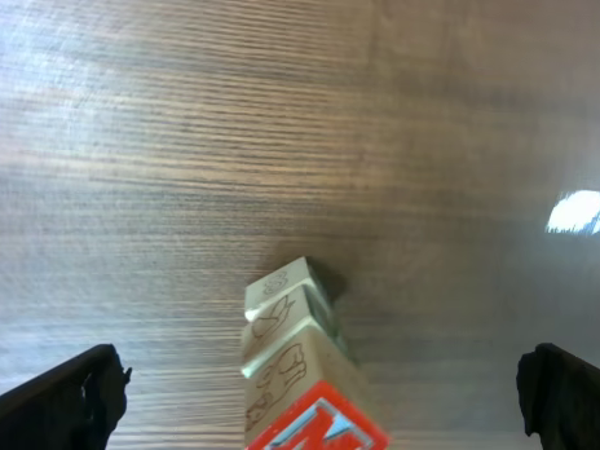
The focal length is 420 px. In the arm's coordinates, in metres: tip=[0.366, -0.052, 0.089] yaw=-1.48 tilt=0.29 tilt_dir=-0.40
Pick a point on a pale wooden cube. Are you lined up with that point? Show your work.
Pale wooden cube: at (294, 276)
Spot straight below the gripper: (295, 246)
Offset right in the picture ≈ -0.002 m
Offset up in the picture ≈ -0.008 m
Picture right, in the arm's axes = (cos(yaw), sin(yaw)) = (cos(-1.48), sin(-1.48)) = (0.091, -0.996)
Picture up, in the arm's axes = (-sin(yaw), cos(yaw)) = (0.996, 0.091)
Move = offset right × picture right + offset up × picture up = -0.002 × (0.091, -0.996) + (-0.008) × (0.996, 0.091) = (-0.008, 0.001) m
New position = tip + move = (0.366, -0.052) + (-0.008, 0.001) = (0.358, -0.051) m
Length of the move = √((-0.008)² + 0.001²) = 0.008 m
Lined up (within 0.02 m)? 0.008 < 0.02, so yes
